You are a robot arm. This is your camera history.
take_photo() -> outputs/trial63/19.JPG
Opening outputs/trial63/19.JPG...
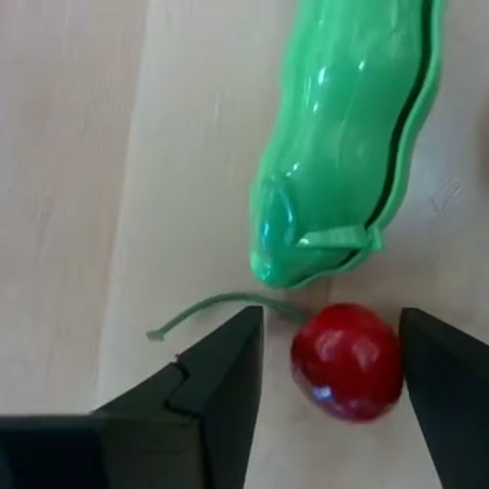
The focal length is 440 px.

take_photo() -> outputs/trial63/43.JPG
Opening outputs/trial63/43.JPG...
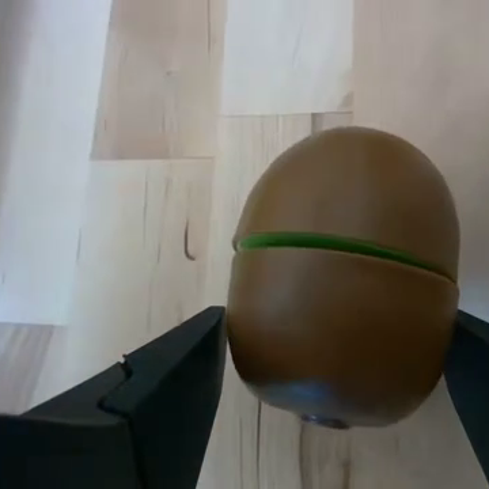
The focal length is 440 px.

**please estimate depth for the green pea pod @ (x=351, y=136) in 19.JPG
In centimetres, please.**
Approximately 8.3cm

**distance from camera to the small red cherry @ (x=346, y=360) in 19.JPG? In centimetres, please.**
Approximately 9.6cm

